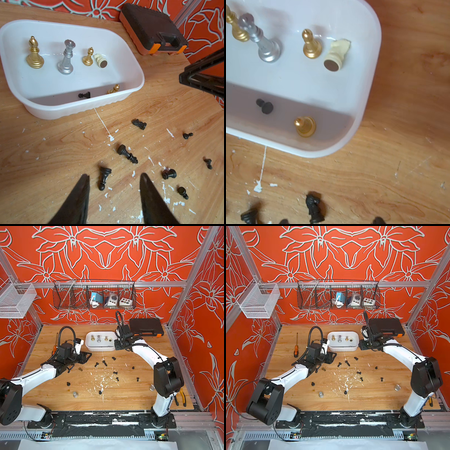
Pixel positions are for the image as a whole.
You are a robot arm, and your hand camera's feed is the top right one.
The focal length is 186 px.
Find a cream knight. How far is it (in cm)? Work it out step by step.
Location: (336, 55)
Endpoints: (330, 71), (342, 39)
Size in the image = √((342 − 330)² + (71 − 39)²) = 34 px
Actual size ≈ 4.5 cm
Distance from the camera = focal length × actual size / size in the image = 186 × 4.5 / 34 = 24.6 cm
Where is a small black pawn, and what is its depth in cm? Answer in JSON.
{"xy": [265, 106], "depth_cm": 24.3}
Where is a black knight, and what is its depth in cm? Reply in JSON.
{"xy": [315, 209], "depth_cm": 21.6}
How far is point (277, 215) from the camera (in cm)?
23.1
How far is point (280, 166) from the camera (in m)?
0.242
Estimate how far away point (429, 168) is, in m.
0.217
